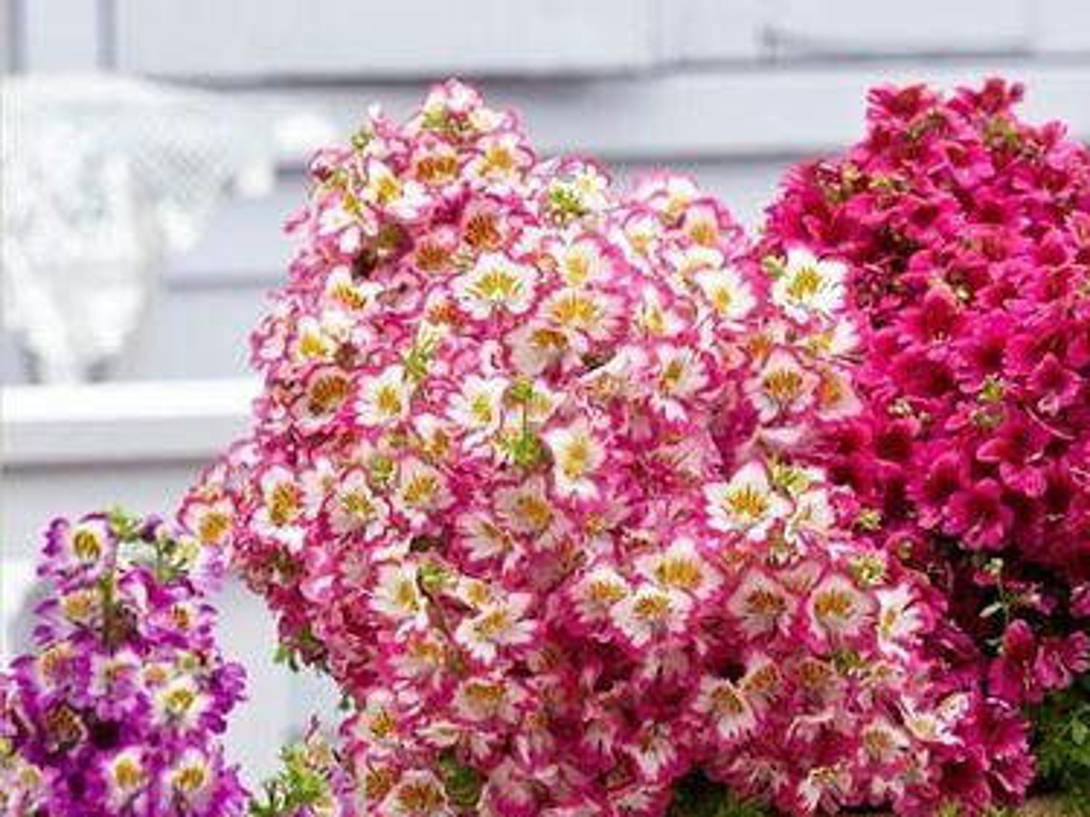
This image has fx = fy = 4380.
The flower cluster at (568,504) is approximately 0.3 metres in width.
The depth of the flower arrangement at (786,510) is 1.8 metres.
A string stretched from the flower cluster at (568,504) to the flower arrangement at (786,510) would measure 0.1 metres.
The z-distance from the camera to the flower cluster at (568,504) is 1.8 metres.
